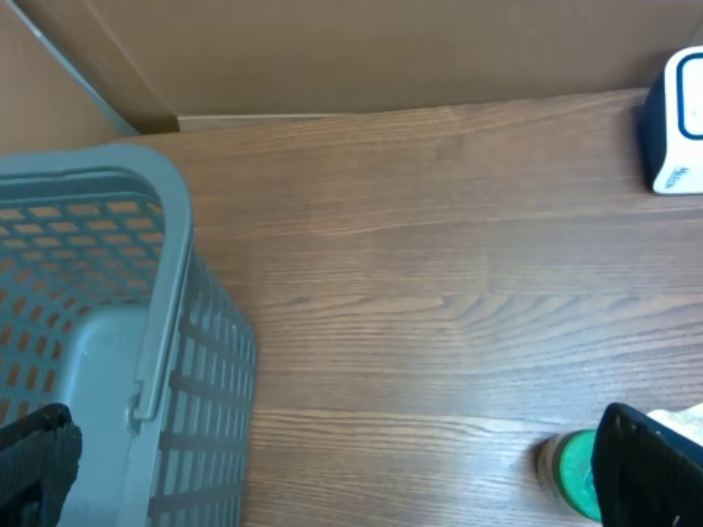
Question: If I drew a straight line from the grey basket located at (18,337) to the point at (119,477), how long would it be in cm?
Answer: Approx. 18.5 centimeters.

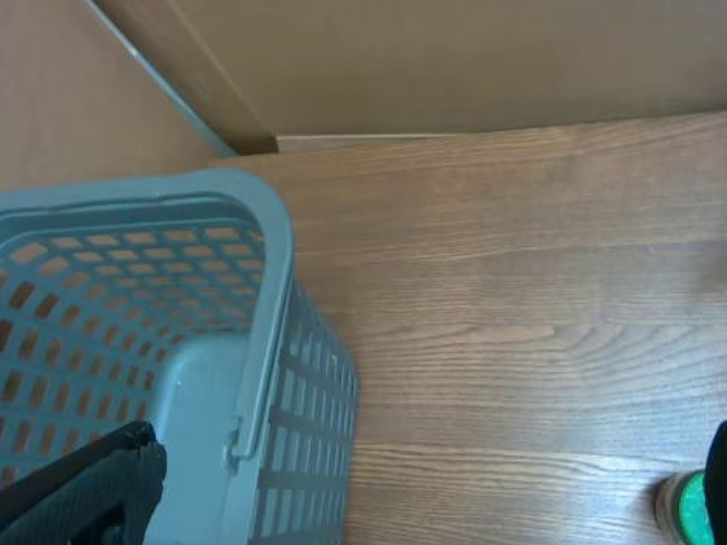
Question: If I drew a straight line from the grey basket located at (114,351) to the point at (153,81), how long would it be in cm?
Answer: Approx. 37.2 centimeters.

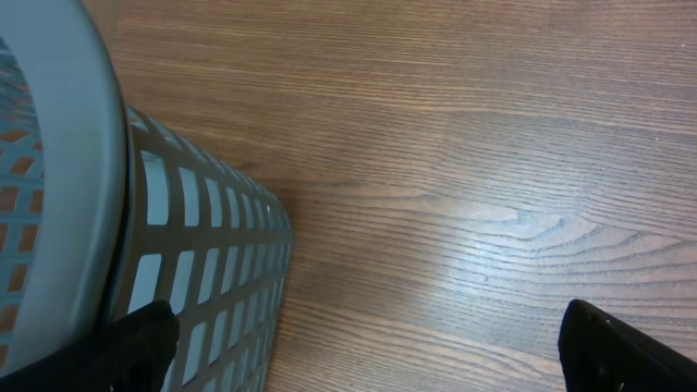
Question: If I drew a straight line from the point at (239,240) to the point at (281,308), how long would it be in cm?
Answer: Approx. 17.6 centimeters.

